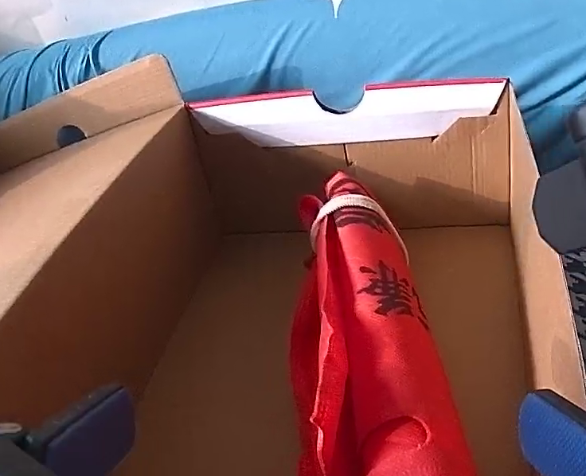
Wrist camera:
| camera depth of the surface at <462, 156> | 40.3 centimetres. |
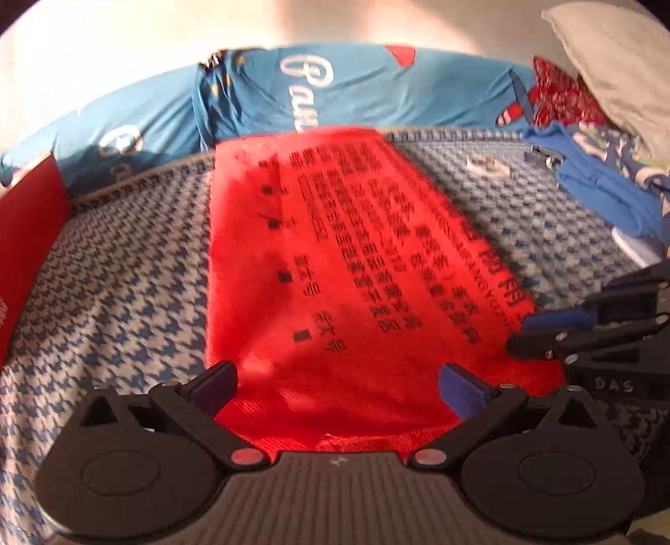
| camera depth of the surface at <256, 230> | 25.5 centimetres. |
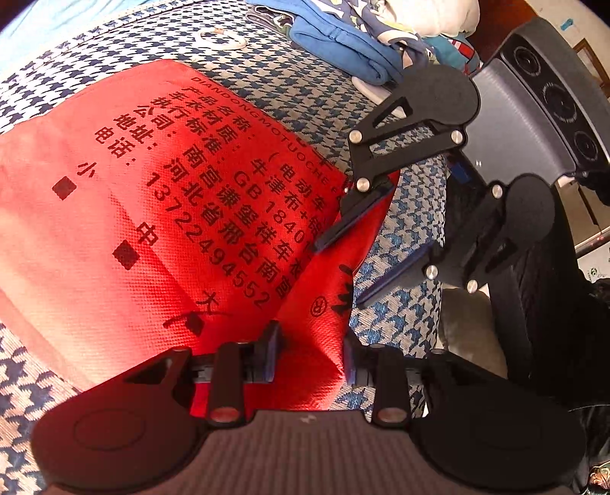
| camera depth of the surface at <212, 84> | 18.6 centimetres. |
